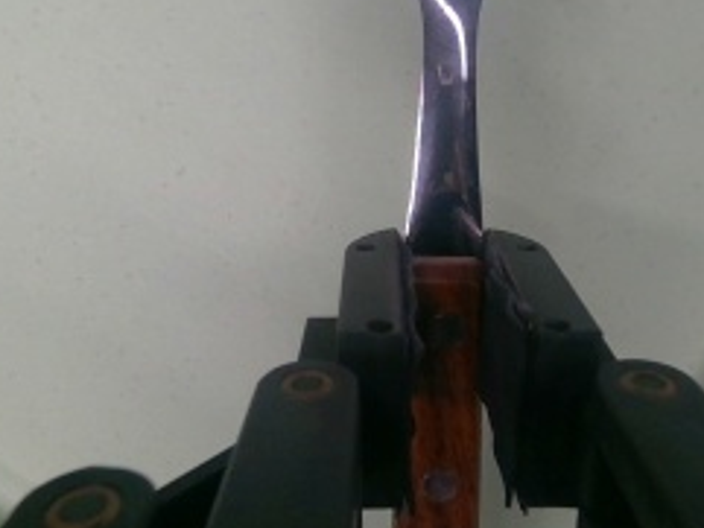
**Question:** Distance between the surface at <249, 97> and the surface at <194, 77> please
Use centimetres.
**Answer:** 1.4 cm

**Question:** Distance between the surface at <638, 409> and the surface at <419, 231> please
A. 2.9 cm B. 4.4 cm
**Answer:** B

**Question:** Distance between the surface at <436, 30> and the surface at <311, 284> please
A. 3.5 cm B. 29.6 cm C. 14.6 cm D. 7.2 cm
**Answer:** D

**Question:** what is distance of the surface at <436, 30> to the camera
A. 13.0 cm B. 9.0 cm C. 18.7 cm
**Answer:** B

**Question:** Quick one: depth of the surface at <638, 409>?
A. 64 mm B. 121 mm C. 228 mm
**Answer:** A

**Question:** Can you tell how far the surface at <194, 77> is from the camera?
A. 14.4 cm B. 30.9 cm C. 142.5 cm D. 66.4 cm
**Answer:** A

